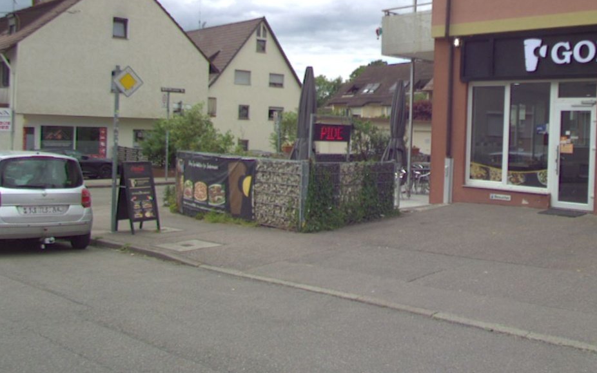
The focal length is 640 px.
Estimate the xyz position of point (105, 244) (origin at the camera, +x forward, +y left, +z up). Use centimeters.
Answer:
(1138, 323, -93)

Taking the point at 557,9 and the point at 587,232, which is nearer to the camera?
the point at 587,232

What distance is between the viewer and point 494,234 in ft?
35.4

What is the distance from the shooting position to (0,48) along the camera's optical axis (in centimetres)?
3357

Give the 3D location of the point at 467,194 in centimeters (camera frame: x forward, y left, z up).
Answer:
(1445, -386, -20)

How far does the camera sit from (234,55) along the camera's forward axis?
50962 mm

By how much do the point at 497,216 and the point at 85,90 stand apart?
26.0m

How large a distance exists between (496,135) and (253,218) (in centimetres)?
695

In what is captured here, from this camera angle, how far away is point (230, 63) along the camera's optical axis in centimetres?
5043

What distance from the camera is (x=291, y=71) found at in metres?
54.1

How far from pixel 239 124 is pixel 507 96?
128 ft

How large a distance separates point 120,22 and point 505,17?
25.5 meters

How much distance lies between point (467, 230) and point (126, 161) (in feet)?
91.3

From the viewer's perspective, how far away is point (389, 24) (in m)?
16.6

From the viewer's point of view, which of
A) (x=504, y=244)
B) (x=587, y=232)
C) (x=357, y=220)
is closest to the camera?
(x=504, y=244)

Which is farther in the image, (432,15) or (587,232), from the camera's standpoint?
(432,15)

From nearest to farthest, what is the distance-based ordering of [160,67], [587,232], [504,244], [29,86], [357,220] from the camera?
[504,244] < [587,232] < [357,220] < [29,86] < [160,67]

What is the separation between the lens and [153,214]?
475 inches

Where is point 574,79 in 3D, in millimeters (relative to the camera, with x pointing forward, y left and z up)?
(12303, -5528, 2072)

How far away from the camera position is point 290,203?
39.0 feet

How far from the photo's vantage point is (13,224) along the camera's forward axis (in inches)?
394

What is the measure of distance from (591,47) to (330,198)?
5927 millimetres

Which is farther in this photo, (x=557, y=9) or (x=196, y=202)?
(x=196, y=202)
